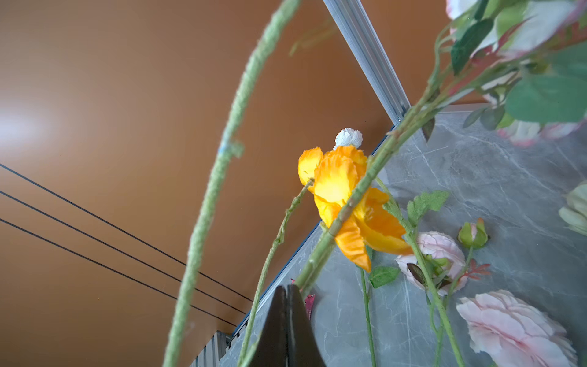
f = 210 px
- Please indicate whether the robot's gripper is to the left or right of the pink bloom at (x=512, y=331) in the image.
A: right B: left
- B
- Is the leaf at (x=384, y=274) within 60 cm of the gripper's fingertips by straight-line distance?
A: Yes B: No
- A
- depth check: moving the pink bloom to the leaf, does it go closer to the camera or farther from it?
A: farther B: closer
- A
